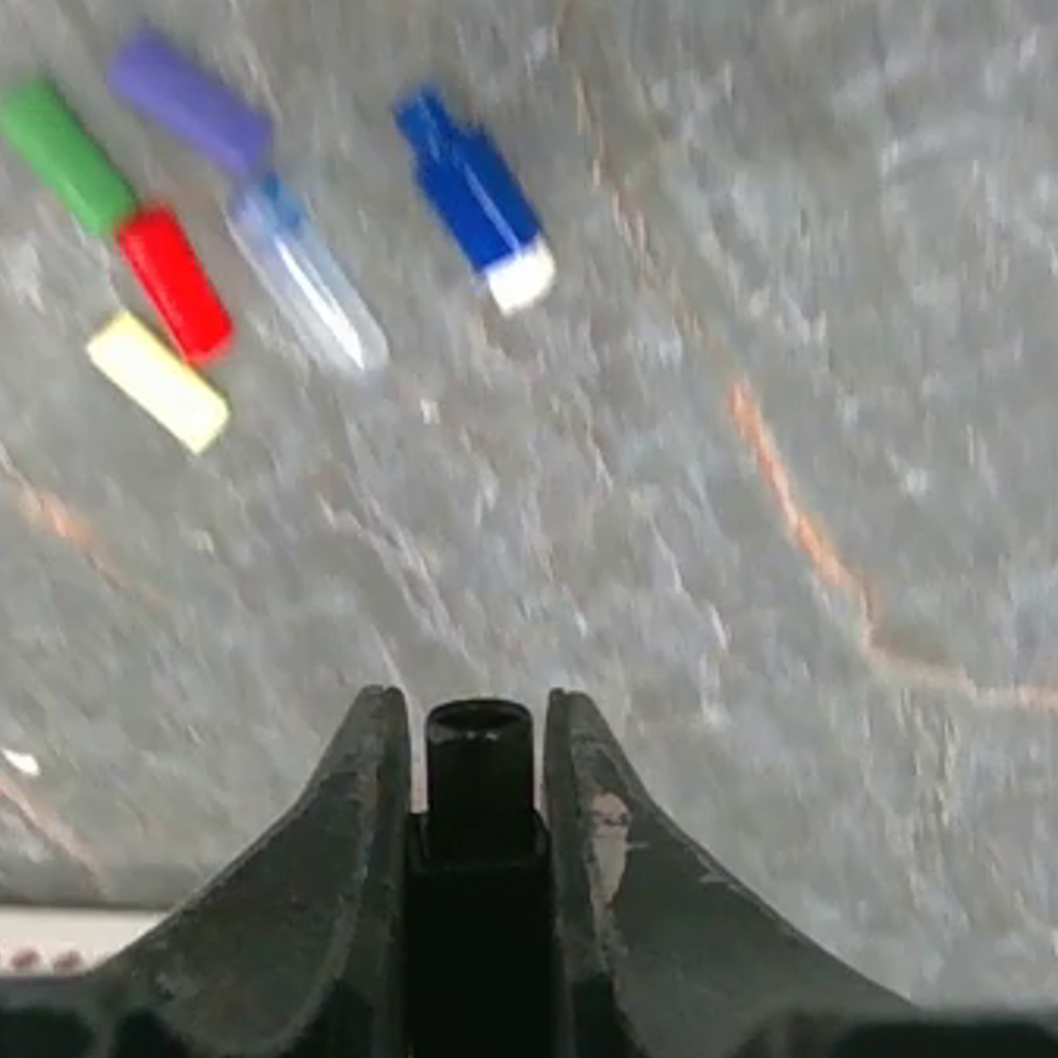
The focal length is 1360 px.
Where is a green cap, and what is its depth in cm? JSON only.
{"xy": [36, 114], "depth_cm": 25.7}
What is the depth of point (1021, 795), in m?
0.314
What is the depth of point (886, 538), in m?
0.281
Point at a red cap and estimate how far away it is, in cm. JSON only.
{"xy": [155, 240], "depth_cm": 26.9}
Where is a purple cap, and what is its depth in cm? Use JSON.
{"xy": [155, 73], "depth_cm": 24.7}
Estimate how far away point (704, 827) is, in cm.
34.3
